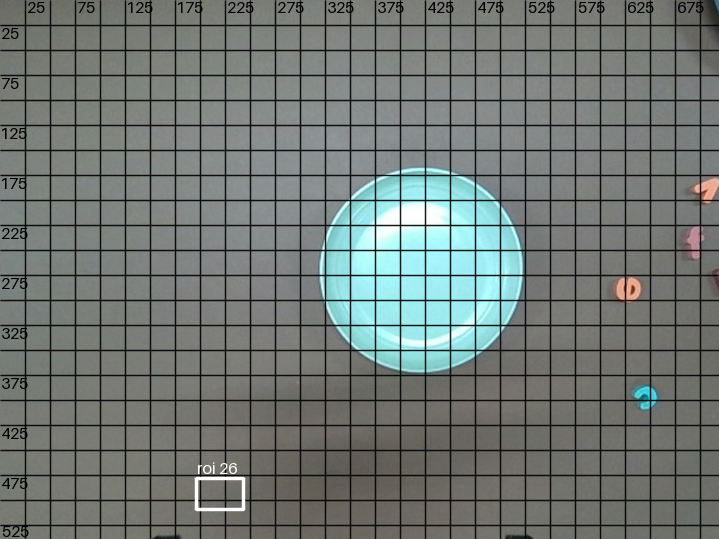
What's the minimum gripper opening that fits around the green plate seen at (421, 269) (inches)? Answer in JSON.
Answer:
{"result_in": 7.8}
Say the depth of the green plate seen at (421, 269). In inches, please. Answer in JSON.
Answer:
{"result_in": 21.4}
